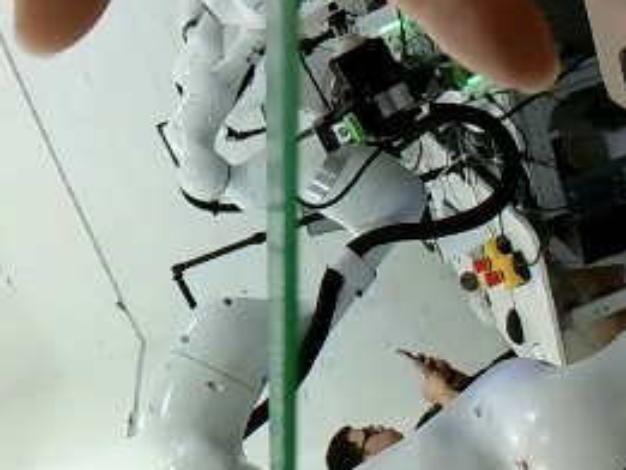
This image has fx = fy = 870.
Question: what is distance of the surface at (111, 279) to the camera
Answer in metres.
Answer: 5.39 m.

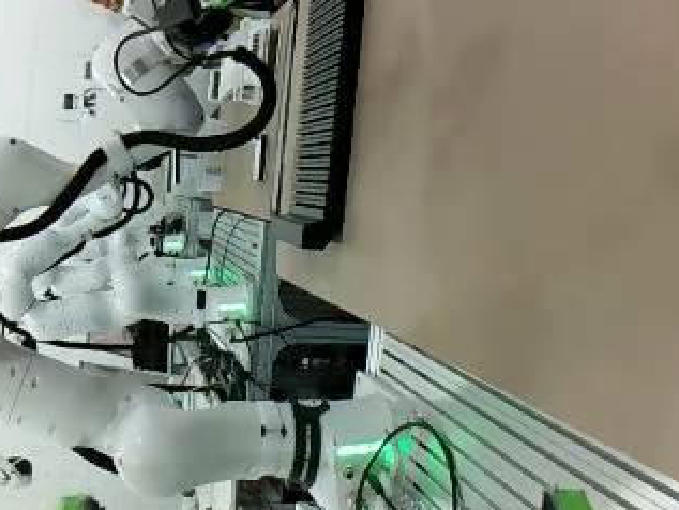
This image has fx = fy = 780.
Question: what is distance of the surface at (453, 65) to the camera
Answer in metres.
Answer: 0.66 m.

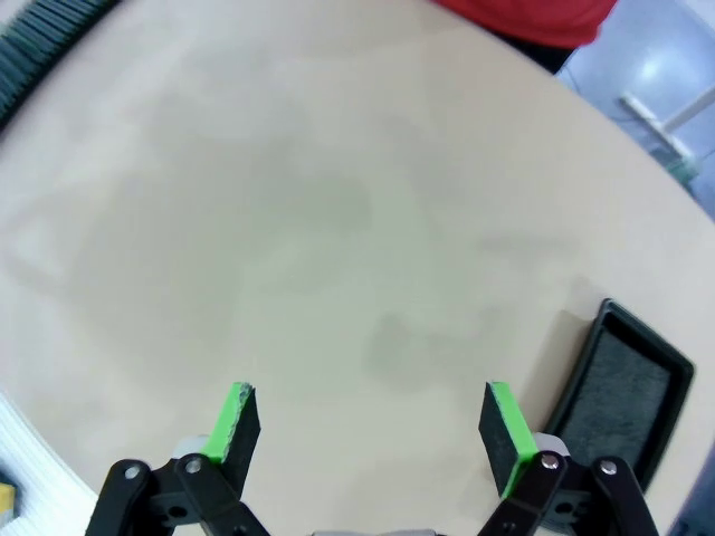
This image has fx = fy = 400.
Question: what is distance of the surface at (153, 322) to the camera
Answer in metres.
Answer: 0.30 m.

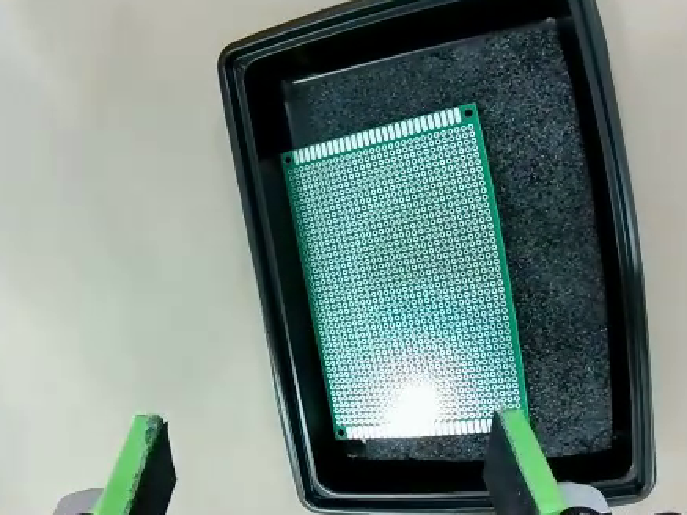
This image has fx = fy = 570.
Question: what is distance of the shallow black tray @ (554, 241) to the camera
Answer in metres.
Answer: 0.19 m.

